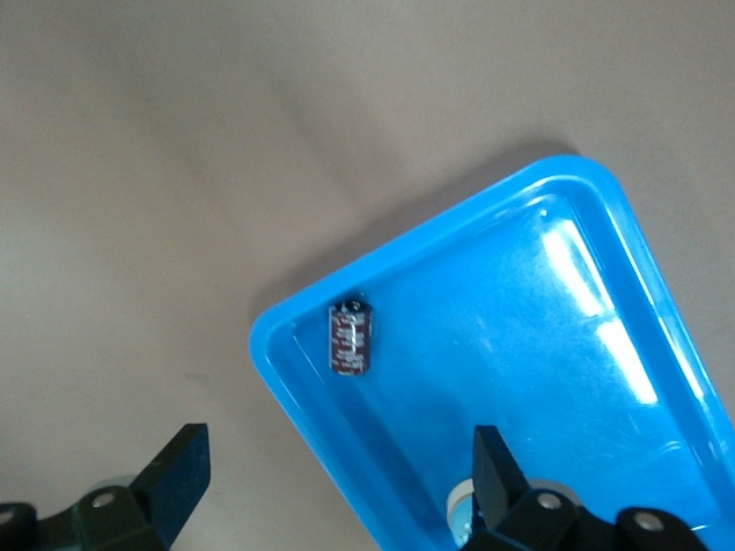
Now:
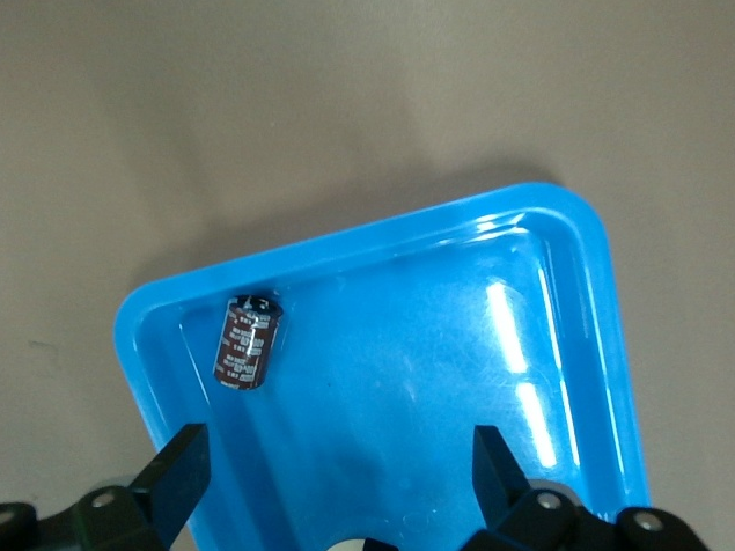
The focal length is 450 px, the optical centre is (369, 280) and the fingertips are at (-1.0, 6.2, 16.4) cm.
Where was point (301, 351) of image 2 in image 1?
[393, 335]
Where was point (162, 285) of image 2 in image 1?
[277, 310]
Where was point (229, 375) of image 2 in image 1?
[343, 366]
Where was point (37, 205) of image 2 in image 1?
[166, 274]
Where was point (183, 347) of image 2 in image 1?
[301, 353]
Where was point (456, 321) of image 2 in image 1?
[513, 281]
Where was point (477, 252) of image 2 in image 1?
[516, 222]
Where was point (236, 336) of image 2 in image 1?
[342, 334]
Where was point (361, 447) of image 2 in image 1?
[458, 401]
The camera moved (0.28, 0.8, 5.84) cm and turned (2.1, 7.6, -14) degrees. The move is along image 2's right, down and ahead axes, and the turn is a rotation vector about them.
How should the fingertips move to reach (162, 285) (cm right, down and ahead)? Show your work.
Same point in image 1: (277, 310)
Lens distortion: small
Corrected for the turn = (277, 310) rotated by (-2.1, -7.6, 14) degrees = (206, 296)
Shift in x = 206 − 162 = 44 px
Pixels from centre = 206 − 369 = -163 px
Depth = (focal length × move right − pixels from centre × move ahead) ÷ shift = (450 × 0.28 − (-163) × 5.84) ÷ 44 = (126 − (-951.92)) ÷ 44 = 1077.92 ÷ 44 = 24.5 cm
Right of the camera = (x − centre x) × depth ÷ focal length = (162 − 369) × 24.5 ÷ 450 = -11.3 cm
Down from the camera = (y − centre y) × depth ÷ focal length = (285 − 280) × 24.5 ÷ 450 = 0.3 cm
From the fingertips = (right, down, depth) − fingertips = (-11.3, 0.3, 24.5) − (-1.0, 6.2, 16.4) = (-10.3, -5.9, 8.1) cm
Between the fingers? no
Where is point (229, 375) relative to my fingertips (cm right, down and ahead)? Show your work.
Same point in image 1: (343, 366)
Lens distortion: small
Corrected for the turn = (343, 366) rotated by (-2.1, -7.6, 14) degrees = (260, 368)
Shift in x = 260 − 229 = 31 px
Pixels from centre = 260 − 369 = -109 px
Depth = (focal length × move right − pixels from centre × move ahead) ÷ shift = (450 × 0.28 − (-109) × 5.84) ÷ 31 = (126 − (-636.56)) ÷ 31 = 762.56 ÷ 31 = 24.6 cm
Right of the camera = (x − centre x) × depth ÷ focal length = (229 − 369) × 24.6 ÷ 450 = -7.7 cm
Down from the camera = (y − centre y) × depth ÷ focal length = (375 − 280) × 24.6 ÷ 450 = 5.2 cm
From the fingertips = (right, down, depth) − fingertips = (-7.7, 5.2, 24.6) − (-1.0, 6.2, 16.4) = (-6.7, -1.0, 8.2) cm
Between the fingers? no
